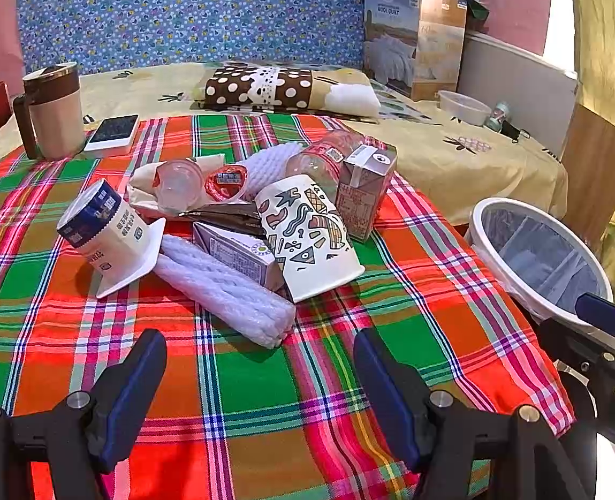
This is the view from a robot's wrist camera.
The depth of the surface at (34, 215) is 0.257 m.
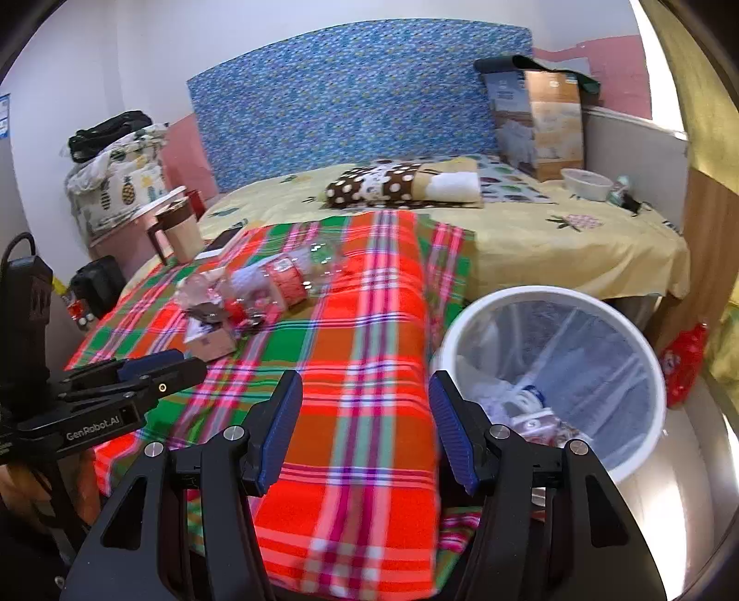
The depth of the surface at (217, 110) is 1.178 m.
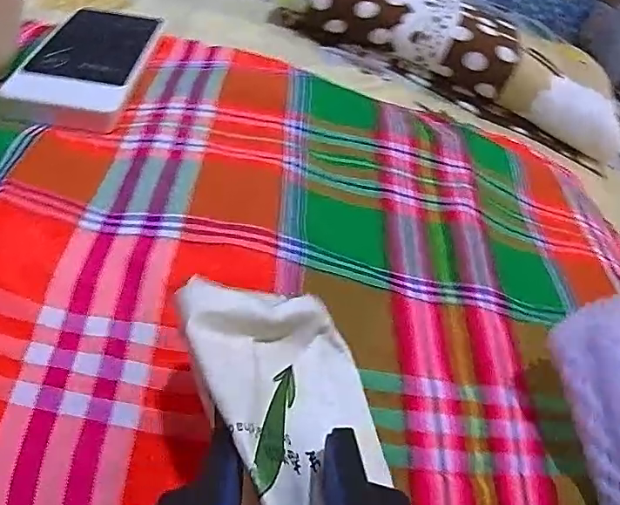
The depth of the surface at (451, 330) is 0.229 m.
